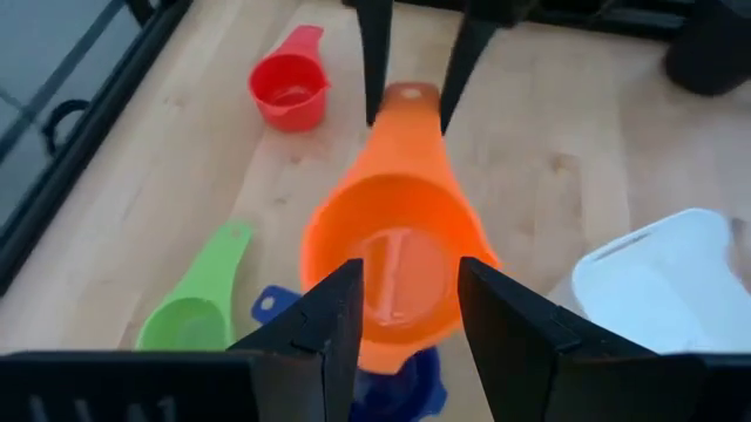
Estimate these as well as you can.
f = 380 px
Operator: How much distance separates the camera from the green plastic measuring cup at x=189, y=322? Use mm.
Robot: 298mm
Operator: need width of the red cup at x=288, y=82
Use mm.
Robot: 76mm
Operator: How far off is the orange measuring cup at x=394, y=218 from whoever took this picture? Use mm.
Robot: 195mm
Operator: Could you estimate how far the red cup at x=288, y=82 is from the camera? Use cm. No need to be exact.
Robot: 40cm
